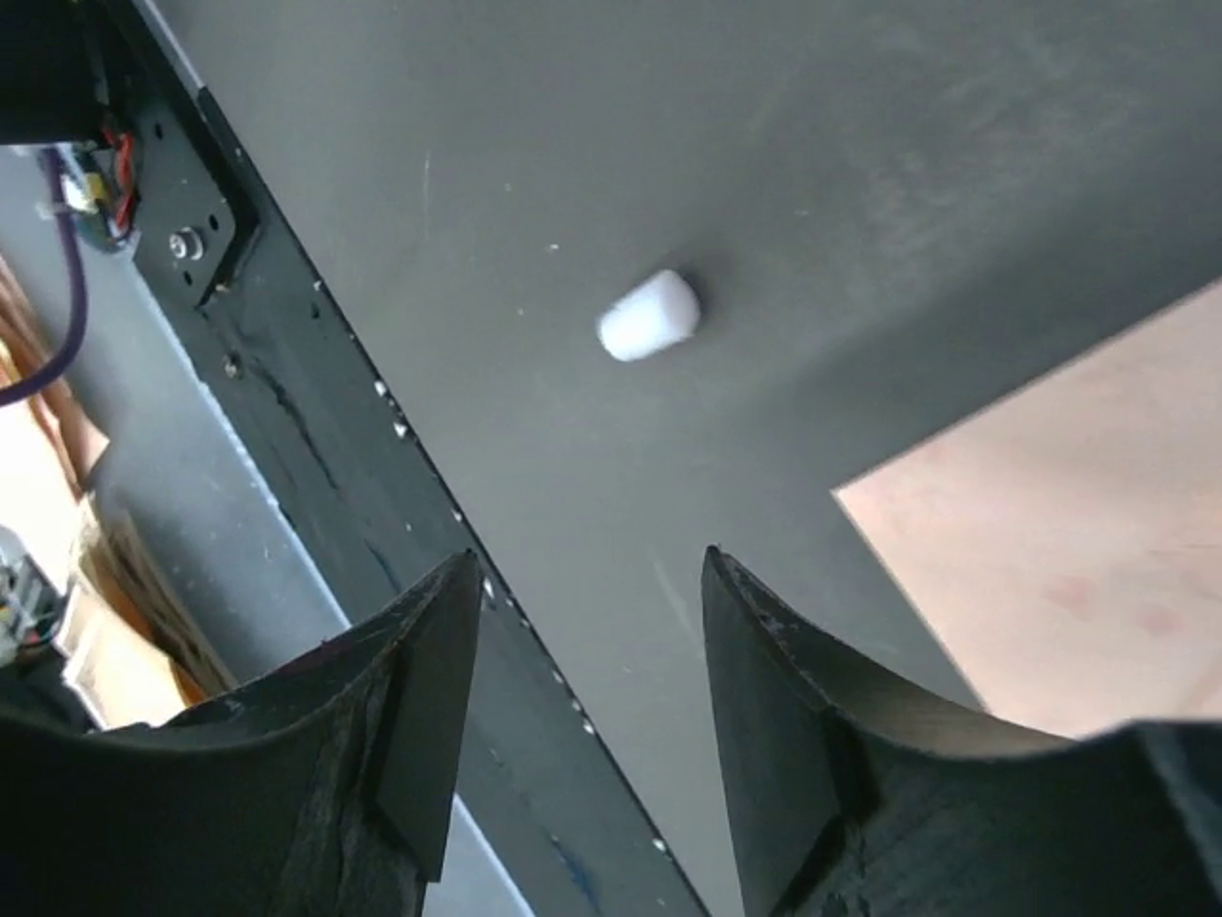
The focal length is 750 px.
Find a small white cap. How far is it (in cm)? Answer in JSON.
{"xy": [655, 316], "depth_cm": 18.0}
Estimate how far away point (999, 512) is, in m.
0.16
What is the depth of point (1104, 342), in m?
0.14
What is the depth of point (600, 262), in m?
0.20
